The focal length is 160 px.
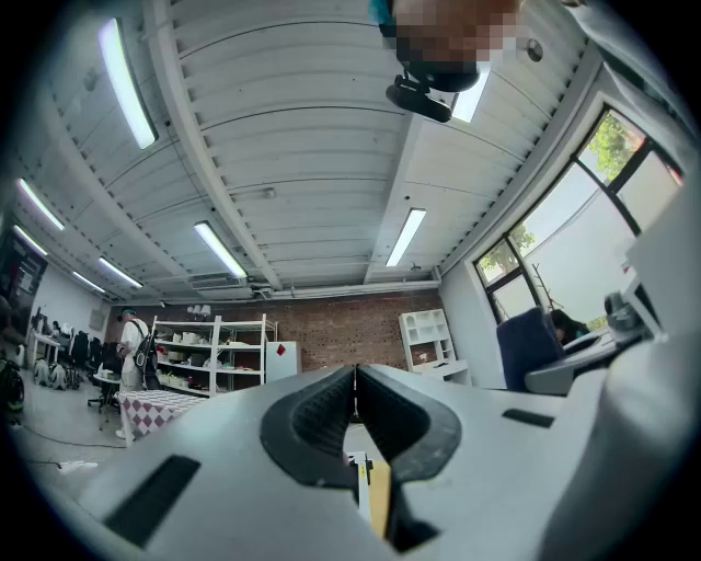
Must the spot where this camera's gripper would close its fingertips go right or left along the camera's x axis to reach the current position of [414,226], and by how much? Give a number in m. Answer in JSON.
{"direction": "right", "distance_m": 0.761}

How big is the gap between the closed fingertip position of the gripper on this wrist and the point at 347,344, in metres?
3.36

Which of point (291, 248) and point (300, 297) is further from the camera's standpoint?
point (300, 297)

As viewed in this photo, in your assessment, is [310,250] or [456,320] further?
[456,320]

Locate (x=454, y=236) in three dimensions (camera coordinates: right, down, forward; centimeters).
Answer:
(184.8, -83.6, 268.9)

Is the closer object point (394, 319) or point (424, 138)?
point (424, 138)

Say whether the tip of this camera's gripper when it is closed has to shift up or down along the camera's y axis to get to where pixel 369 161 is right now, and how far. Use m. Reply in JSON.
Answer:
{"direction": "up", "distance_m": 1.298}

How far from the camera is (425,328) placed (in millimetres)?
3344

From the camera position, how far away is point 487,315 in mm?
2578

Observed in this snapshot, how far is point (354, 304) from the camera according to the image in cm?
358.8

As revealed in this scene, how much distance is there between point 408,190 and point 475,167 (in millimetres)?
934

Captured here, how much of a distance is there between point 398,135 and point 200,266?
3800mm

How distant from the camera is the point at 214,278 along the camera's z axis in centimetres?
262.1

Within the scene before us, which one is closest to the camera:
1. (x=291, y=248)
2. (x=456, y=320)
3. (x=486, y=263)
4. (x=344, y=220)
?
(x=344, y=220)

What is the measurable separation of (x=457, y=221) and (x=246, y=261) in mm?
3702

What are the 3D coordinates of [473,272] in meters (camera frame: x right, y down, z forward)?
(2.463, -0.194, 2.928)

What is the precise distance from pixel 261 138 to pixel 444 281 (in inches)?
162.66

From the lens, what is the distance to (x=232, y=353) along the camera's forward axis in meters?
2.79

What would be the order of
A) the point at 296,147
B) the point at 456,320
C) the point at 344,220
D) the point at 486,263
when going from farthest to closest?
the point at 456,320 > the point at 486,263 > the point at 344,220 > the point at 296,147

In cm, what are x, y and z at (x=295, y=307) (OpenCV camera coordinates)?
(-124.6, 55.5, 343.3)

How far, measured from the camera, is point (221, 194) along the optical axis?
1.40m

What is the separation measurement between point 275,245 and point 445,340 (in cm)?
387.3

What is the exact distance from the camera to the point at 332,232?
2.39 meters

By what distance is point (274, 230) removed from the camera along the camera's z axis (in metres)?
2.18

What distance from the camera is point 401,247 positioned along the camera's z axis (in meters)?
2.30

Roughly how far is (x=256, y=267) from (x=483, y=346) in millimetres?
4537

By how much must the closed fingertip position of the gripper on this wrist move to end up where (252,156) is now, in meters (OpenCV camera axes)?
(-0.987, -1.281, 1.120)
